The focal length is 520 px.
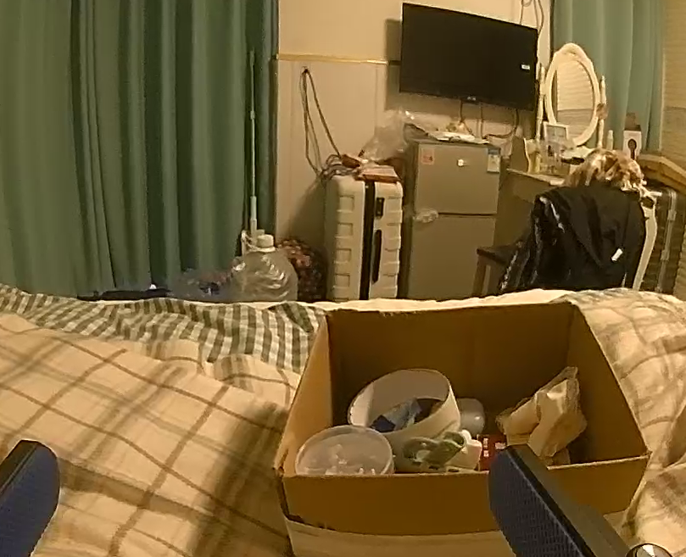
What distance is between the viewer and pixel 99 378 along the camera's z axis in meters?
0.389

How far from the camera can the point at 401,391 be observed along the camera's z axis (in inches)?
16.02

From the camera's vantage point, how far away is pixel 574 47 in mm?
2332

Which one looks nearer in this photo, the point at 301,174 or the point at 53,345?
the point at 53,345

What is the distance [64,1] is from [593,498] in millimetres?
2449

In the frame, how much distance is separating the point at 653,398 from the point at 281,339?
388 millimetres

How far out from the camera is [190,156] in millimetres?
2268

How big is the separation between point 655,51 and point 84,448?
328.8cm

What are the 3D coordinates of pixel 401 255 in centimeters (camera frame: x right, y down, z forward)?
(24.7, -9.6, 219.1)

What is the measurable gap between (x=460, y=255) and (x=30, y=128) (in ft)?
5.822

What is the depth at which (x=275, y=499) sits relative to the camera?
352mm

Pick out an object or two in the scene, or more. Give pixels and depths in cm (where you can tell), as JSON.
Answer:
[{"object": "small fridge", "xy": [450, 217], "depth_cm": 216.0}, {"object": "water jug", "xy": [264, 272]}, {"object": "open cardboard box", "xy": [463, 503], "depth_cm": 25.6}, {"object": "clear round tub", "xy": [346, 452]}]

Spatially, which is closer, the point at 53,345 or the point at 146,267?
the point at 53,345

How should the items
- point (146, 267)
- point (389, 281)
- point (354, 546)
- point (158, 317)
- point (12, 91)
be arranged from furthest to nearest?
point (146, 267)
point (389, 281)
point (12, 91)
point (158, 317)
point (354, 546)

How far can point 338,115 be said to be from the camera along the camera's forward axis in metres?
2.327

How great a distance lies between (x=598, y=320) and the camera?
0.519 meters

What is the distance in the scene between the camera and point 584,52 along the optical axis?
2398mm

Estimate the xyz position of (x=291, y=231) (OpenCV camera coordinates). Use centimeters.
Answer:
(-24.2, -22.4, 244.9)
